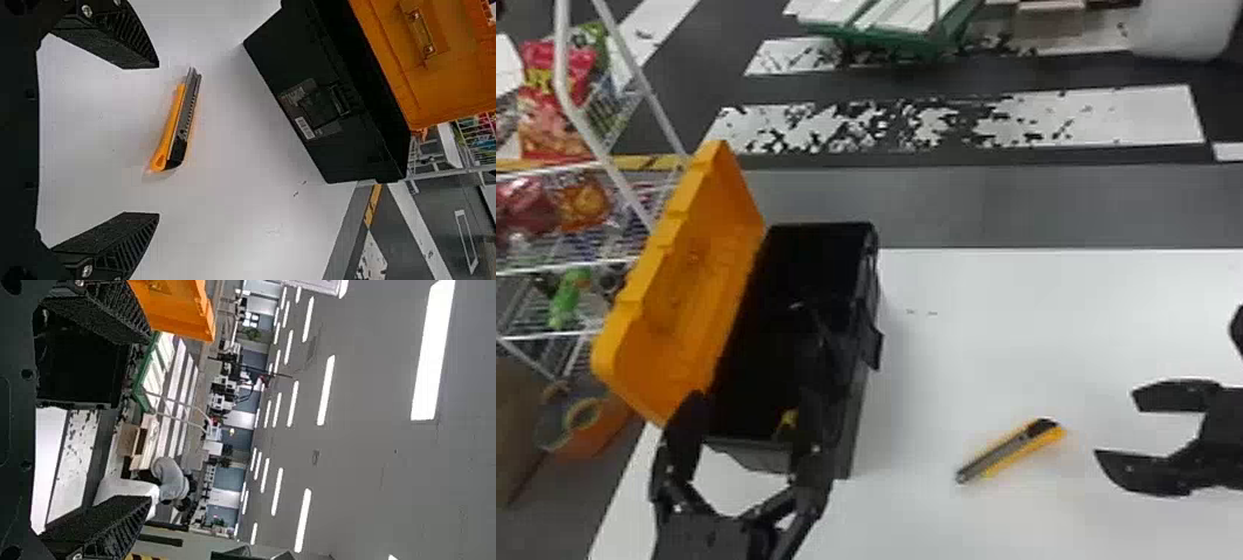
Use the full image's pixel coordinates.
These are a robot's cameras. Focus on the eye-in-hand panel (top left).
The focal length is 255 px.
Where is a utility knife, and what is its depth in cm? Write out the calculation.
Location: (176, 119)
Endpoints: (168, 118), (191, 126)
Apparent size = sqrt((191 - 168)^2 + (126 - 118)^2) = 24 px
Physical size: about 2.9 cm
Depth = focal length * physical size / apparent size = 255 * 2.9 / 24 = 30.8 cm
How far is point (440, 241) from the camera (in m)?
3.69
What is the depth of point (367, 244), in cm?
216.5
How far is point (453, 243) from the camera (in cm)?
414.1
